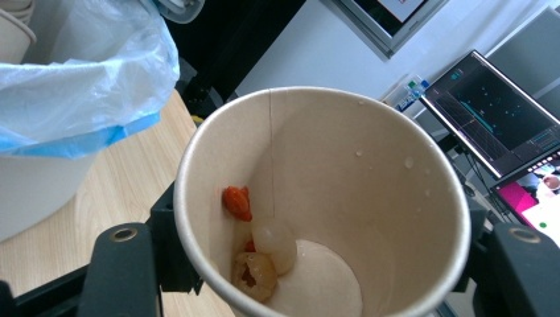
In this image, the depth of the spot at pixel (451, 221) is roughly 7 centimetres.
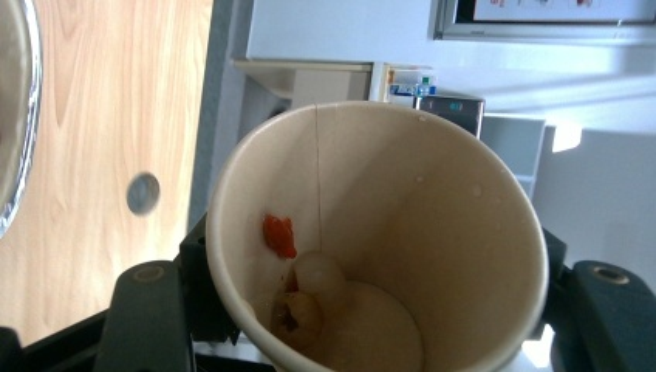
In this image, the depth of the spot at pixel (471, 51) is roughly 133 centimetres.
